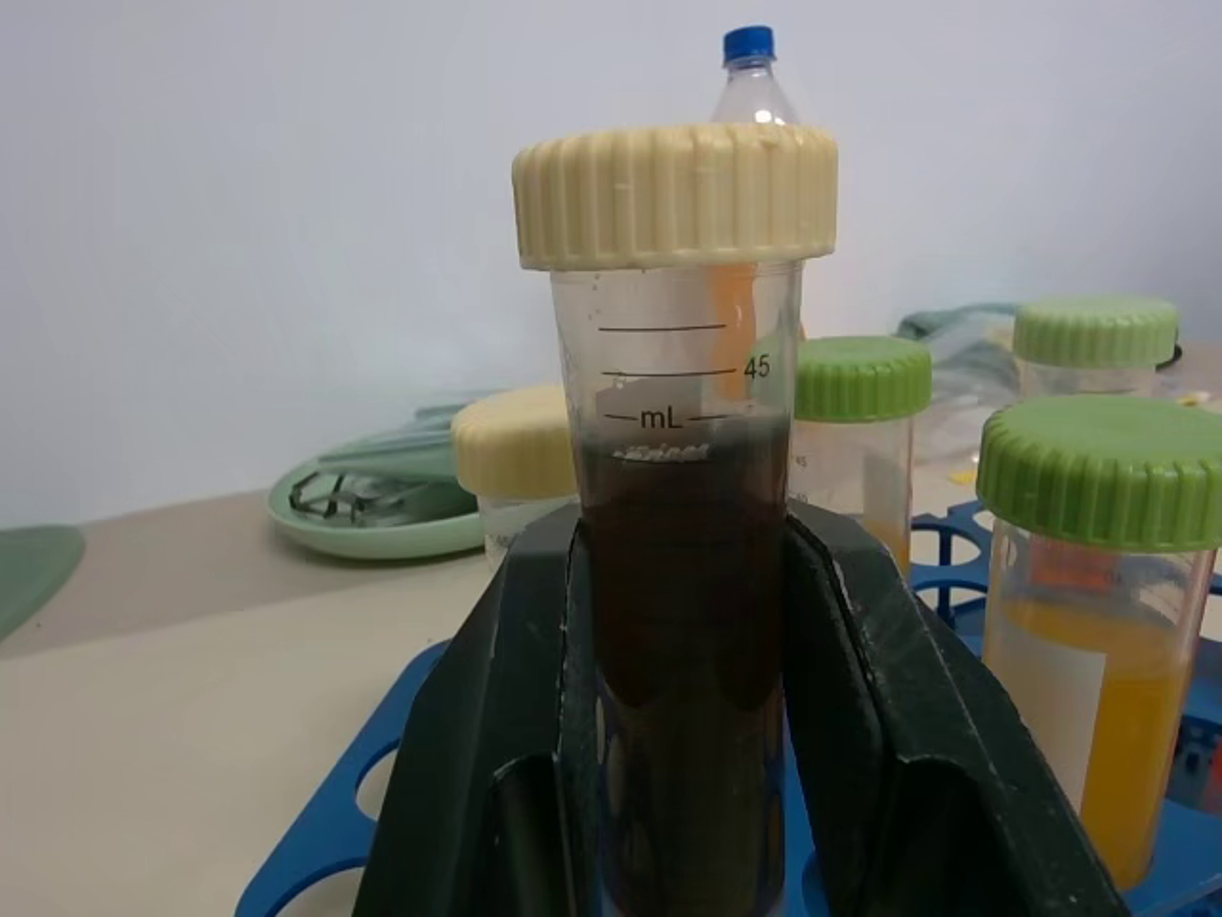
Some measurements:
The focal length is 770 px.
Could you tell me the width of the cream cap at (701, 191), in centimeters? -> 1.2
